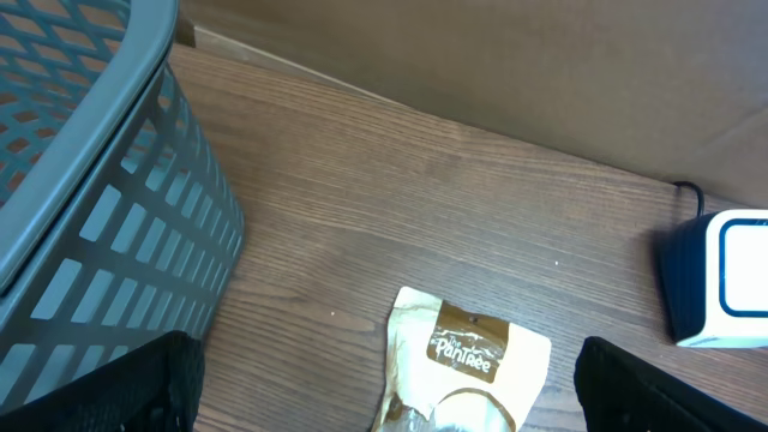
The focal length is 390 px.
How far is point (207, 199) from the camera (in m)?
0.278
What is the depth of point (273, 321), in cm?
38.7
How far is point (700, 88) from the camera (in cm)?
33.4
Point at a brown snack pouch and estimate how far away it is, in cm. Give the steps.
Position in the image: (468, 360)
Opposite edges: (386, 358), (543, 380)
Apparent span = √((543 - 386)² + (380 - 358)²) = 159 px
Real span ≈ 14.8 cm
Distance = focal length · real span / apparent span = 390 · 14.8 / 159 = 36.3 cm
